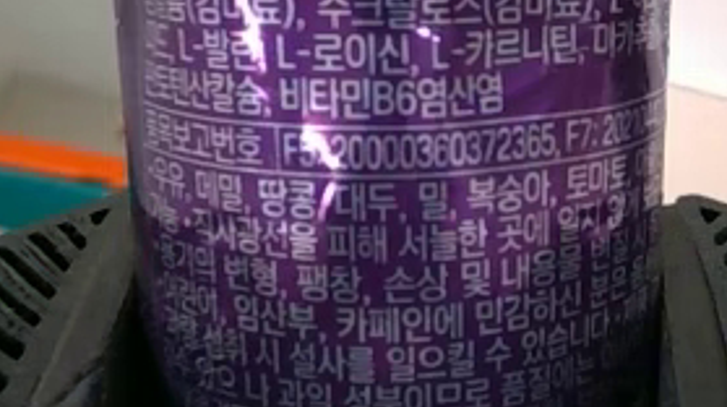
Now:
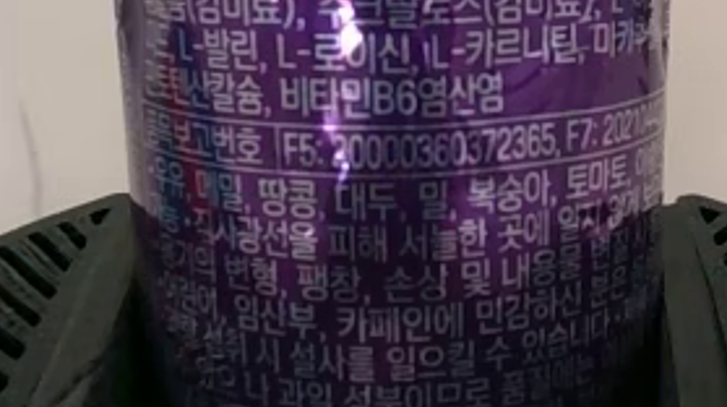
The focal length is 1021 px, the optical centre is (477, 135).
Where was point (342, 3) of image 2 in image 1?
moved
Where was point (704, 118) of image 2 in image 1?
out of view
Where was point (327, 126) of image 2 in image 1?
moved
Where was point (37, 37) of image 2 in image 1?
hidden
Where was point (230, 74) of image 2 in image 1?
moved
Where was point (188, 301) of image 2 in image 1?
on the gripper
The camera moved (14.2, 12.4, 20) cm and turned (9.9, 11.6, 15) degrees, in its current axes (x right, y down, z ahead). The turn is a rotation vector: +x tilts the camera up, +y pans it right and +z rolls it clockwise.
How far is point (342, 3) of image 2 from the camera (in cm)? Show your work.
Same point in image 1: it moved, so can't triangulate
Depth ≈ 8.4 cm
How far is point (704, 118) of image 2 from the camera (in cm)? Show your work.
Same point in image 1: out of view, so can't triangulate
Depth ≈ 24.4 cm
